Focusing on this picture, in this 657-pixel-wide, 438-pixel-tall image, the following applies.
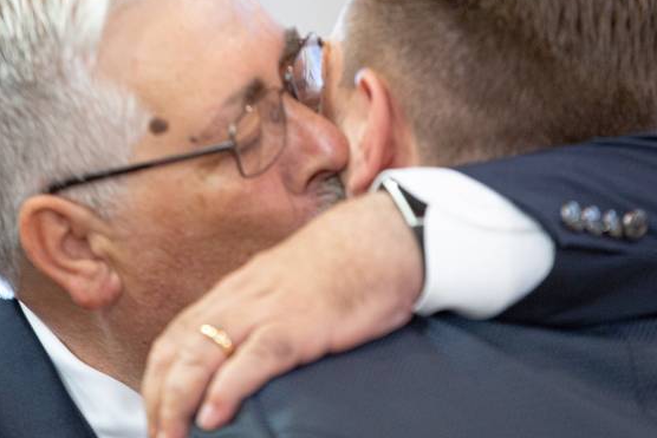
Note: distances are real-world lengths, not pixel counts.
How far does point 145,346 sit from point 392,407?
58.5 inches

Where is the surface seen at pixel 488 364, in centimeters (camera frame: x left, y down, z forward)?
(-15, 14, 330)

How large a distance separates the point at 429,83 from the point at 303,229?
14.6 inches

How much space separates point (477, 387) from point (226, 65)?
1.27m

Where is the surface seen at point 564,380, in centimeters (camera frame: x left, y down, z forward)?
(-22, 15, 333)

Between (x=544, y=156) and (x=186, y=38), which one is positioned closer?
(x=544, y=156)

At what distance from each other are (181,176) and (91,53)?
226 millimetres

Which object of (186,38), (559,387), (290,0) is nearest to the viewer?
(559,387)

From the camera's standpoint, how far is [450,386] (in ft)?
10.6

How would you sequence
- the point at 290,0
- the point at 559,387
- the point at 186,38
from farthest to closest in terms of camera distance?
the point at 290,0 → the point at 186,38 → the point at 559,387

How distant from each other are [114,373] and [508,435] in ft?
5.05

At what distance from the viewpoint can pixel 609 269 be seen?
3.43 meters

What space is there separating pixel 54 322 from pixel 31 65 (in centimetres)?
50

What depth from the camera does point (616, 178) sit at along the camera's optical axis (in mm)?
3497

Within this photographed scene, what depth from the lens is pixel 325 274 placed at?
328 cm

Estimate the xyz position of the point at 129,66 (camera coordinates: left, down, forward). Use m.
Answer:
(0.25, -0.19, 4.30)

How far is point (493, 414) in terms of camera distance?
10.5ft

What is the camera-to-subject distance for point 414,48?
12.4 feet

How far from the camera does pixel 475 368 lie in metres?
3.28

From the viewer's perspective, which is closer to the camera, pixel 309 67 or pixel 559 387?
pixel 559 387

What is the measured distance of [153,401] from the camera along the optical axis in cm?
328

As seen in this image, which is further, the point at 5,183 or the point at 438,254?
the point at 5,183

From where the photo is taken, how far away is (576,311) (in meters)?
3.45
